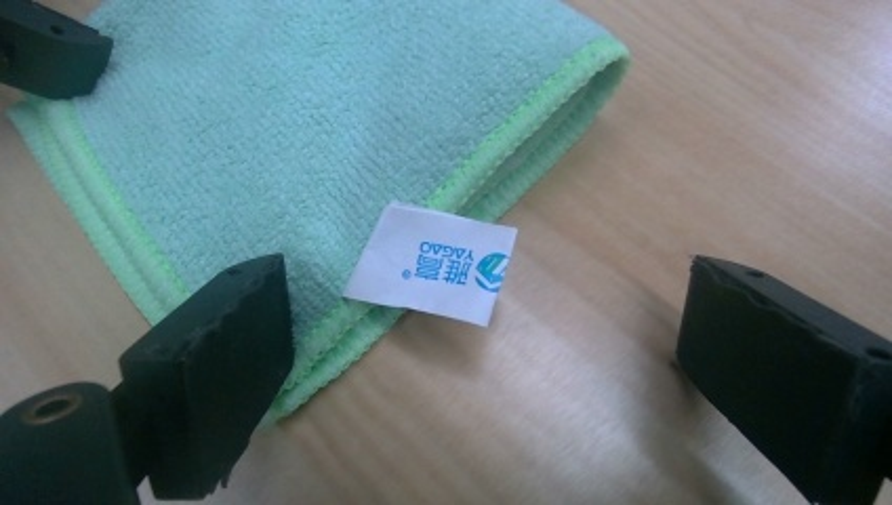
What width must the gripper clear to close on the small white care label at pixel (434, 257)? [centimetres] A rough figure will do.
Roughly 2 cm.
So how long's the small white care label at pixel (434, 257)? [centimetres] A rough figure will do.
Roughly 3 cm.
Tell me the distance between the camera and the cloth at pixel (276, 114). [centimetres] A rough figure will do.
Roughly 10 cm.
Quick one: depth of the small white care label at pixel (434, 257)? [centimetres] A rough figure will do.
Roughly 9 cm.
